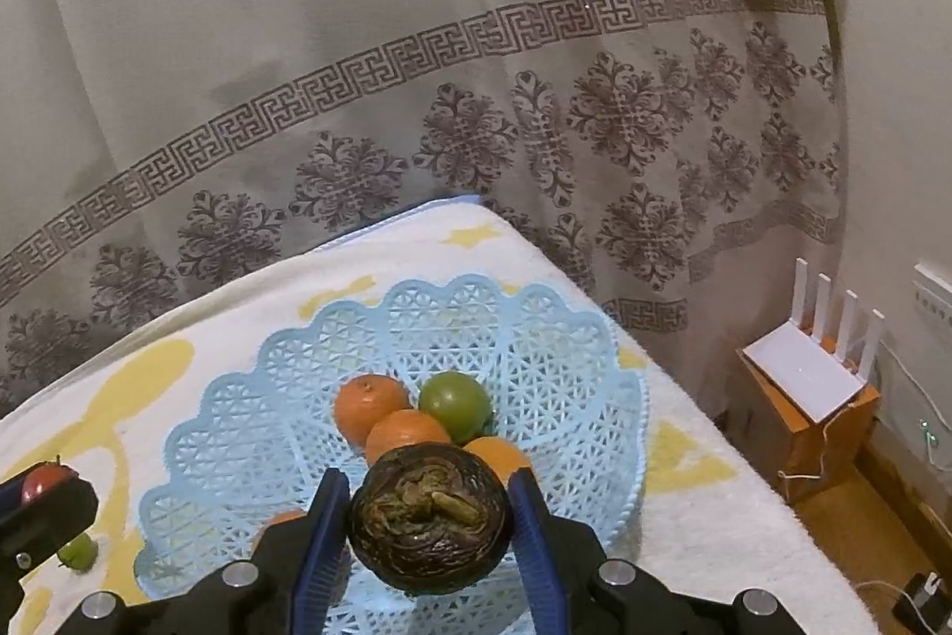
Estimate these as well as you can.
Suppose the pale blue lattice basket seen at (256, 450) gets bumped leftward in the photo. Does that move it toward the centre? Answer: no
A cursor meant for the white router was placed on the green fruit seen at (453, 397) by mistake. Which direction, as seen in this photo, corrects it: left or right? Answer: right
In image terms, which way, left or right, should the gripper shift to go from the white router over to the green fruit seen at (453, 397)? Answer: left
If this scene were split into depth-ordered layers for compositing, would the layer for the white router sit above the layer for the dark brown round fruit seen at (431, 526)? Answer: no
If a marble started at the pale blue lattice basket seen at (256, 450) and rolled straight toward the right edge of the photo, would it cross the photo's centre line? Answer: yes
